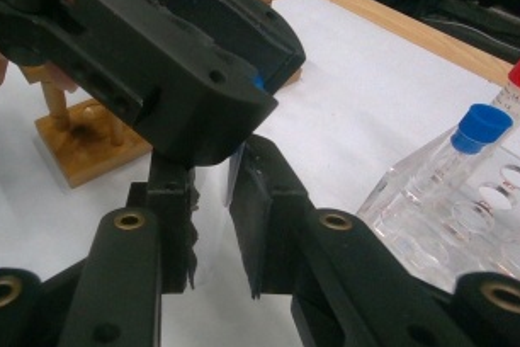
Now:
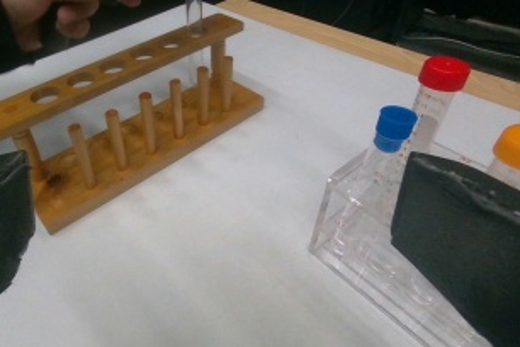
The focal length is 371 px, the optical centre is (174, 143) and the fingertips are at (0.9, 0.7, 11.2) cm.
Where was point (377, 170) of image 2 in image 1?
[437, 167]
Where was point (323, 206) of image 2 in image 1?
[373, 195]
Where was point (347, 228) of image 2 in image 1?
[385, 220]
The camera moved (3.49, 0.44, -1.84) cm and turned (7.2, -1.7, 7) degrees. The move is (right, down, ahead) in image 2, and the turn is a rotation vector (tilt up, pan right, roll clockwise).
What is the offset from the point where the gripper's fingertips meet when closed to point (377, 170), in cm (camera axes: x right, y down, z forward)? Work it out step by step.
Same point in image 1: (437, 167)
Lens distortion: small
With the camera's turn undone = (437, 167) rotated by (-7.2, 1.7, -7) degrees = (461, 181)
Disparity in x = 461 - 377 = 84 px
Pixels from centre = 461 - 174 = 287 px
Depth = (focal length * move right - pixels from centre * move ahead) / disparity = (371 * 3.49 - 287 * (-1.84)) / 84 = (1294.79 - (-528.08)) / 84 = 1822.87 / 84 = 21.7 cm
Right of the camera = (x - centre x) * depth / focal length = (377 - 174) * 21.7 / 371 = 11.9 cm
Down from the camera = (y - centre y) * depth / focal length = (170 - 143) * 21.7 / 371 = 1.6 cm
From the fingertips = (right, down, depth) - fingertips = (11.9, 1.6, 21.7) - (0.9, 0.7, 11.2) = (11.0, 0.9, 10.5) cm
Would closing now pinch that exact spot? no
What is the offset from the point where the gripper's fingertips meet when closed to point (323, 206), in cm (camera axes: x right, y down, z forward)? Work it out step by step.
Same point in image 1: (373, 195)
Lens distortion: small
With the camera's turn undone = (373, 195) rotated by (-7.2, 1.7, -7) degrees = (400, 218)
Disparity in x = 400 - 323 = 77 px
Pixels from centre = 400 - 174 = 226 px
Depth = (focal length * move right - pixels from centre * move ahead) / disparity = (371 * 3.49 - 226 * (-1.84)) / 77 = (1294.79 - (-415.84)) / 77 = 1710.63 / 77 = 22.2 cm
Right of the camera = (x - centre x) * depth / focal length = (323 - 174) * 22.2 / 371 = 8.9 cm
Down from the camera = (y - centre y) * depth / focal length = (206 - 143) * 22.2 / 371 = 3.8 cm
From the fingertips = (right, down, depth) - fingertips = (8.9, 3.8, 22.2) - (0.9, 0.7, 11.2) = (8.0, 3.1, 11.0) cm
Would closing now pinch that exact spot? no
